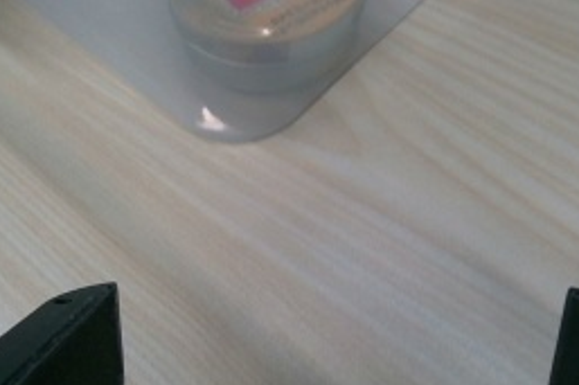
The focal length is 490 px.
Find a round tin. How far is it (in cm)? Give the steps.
Pixel: (266, 43)
Edge pixels: (188, 45), (350, 45)
Size in the image = 350 - 188 = 162 px
Physical size ≈ 6.3 cm
Distance from the camera = focal length * physical size / size in the image = 490 * 6.3 / 162 = 19.1 cm
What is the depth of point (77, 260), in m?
0.158
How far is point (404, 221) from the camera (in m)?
0.159
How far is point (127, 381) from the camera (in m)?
0.143
